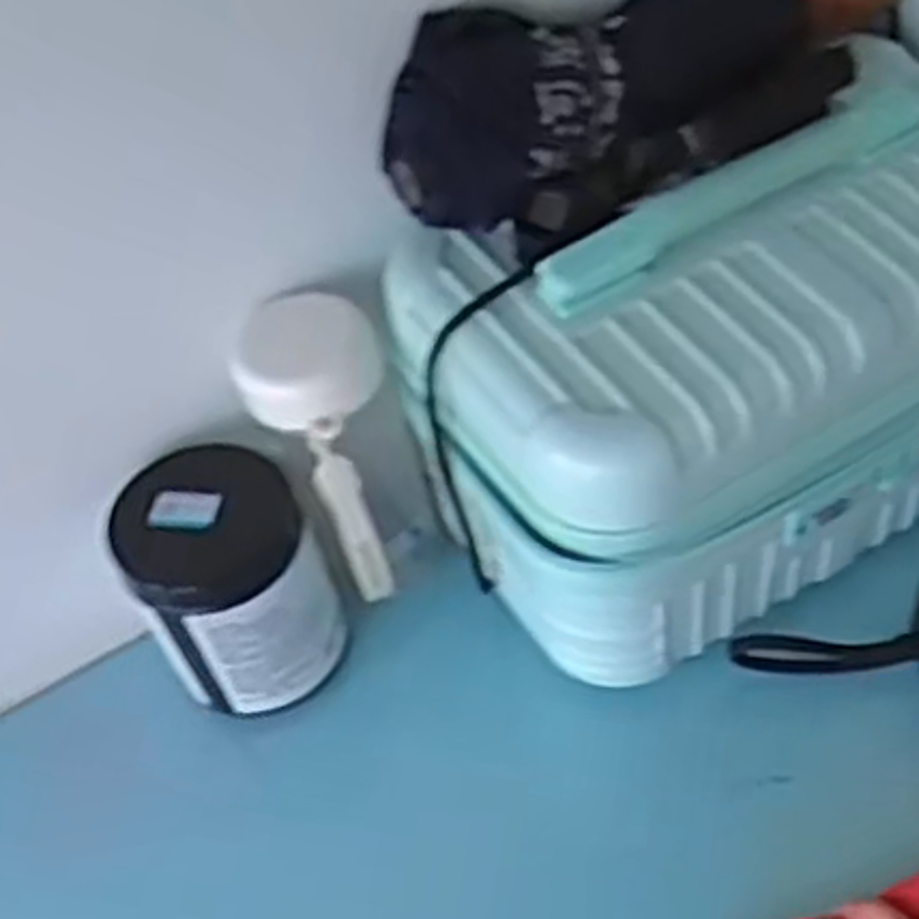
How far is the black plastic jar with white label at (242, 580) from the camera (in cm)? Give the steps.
Endpoints: (168, 452), (296, 706)
Actual span ≈ 14.5 cm
Span in the image = sqrt((296 - 168)^2 + (706 - 452)^2) = 284 px
Focal length ≈ 1320 px
Distance from the camera = focal length * actual span / span in the image = 1320 * 14.5 / 284 = 67.4 cm
